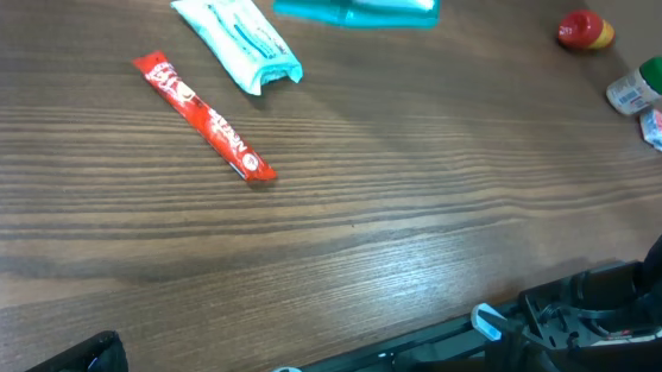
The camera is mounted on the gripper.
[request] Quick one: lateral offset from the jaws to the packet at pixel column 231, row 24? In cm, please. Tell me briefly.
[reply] Looks like 7.8 centimeters to the left.
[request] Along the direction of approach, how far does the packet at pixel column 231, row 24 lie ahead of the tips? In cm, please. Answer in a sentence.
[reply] I'd say 34.0 centimeters.
